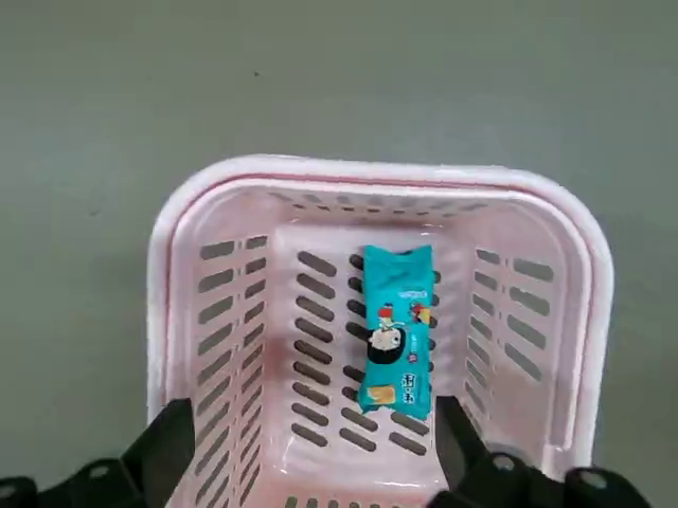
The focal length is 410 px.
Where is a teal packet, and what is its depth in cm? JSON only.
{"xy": [398, 279], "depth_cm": 29.5}
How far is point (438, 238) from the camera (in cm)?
31.8
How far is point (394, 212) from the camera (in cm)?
28.9
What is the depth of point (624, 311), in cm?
31.8
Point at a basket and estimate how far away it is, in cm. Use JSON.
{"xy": [257, 330], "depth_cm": 30.3}
